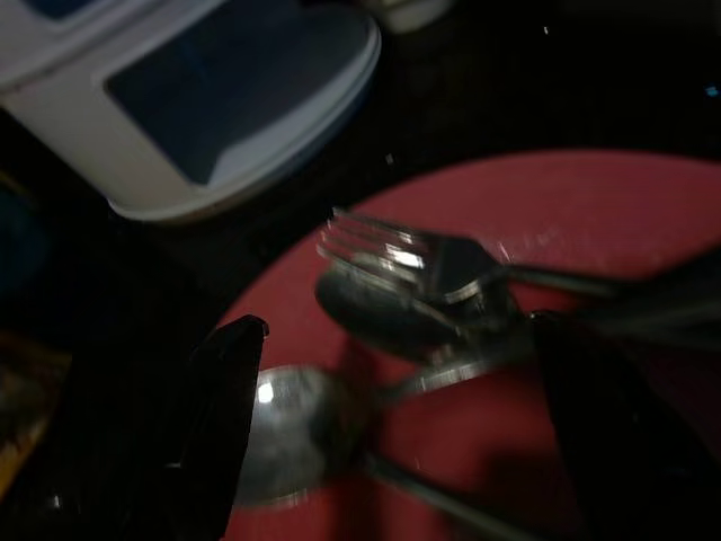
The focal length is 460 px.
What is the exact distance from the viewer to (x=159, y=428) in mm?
69

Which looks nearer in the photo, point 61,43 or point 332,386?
point 332,386

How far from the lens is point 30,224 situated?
1.133ft

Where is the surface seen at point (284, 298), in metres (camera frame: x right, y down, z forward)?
(-0.031, 0.012, 0.181)

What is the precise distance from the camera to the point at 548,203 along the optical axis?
0.158 m

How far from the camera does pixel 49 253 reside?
0.308 meters

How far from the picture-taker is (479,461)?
0.371ft

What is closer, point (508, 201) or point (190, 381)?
point (190, 381)

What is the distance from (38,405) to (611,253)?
251 millimetres

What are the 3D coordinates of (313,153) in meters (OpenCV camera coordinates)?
(-0.027, -0.062, 0.249)

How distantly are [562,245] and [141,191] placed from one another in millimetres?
237

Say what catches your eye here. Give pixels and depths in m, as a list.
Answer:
- pink plate [631, 215]: 0.140 m

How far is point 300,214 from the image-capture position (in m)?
0.222

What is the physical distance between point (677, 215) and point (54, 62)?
0.258 metres

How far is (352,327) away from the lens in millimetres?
149

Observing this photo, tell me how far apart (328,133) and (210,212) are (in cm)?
7.9

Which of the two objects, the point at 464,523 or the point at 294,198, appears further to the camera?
the point at 294,198

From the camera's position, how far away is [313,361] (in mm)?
155
